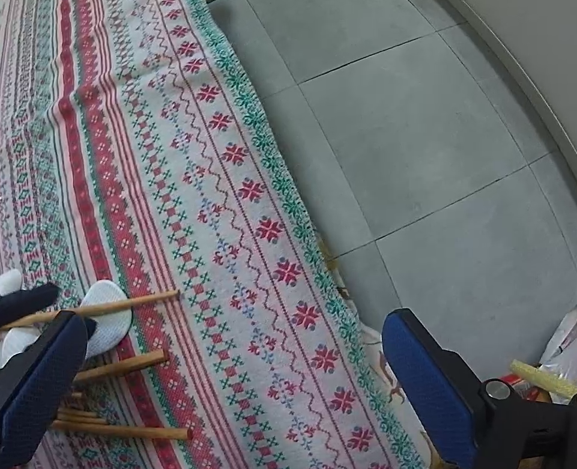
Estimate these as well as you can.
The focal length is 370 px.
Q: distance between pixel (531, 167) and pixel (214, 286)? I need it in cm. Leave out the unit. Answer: 55.1
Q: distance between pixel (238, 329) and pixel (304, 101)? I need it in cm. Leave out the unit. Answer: 47.6
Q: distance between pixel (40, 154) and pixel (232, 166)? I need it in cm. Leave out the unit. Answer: 19.3
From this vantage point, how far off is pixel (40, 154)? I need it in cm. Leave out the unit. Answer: 27.7
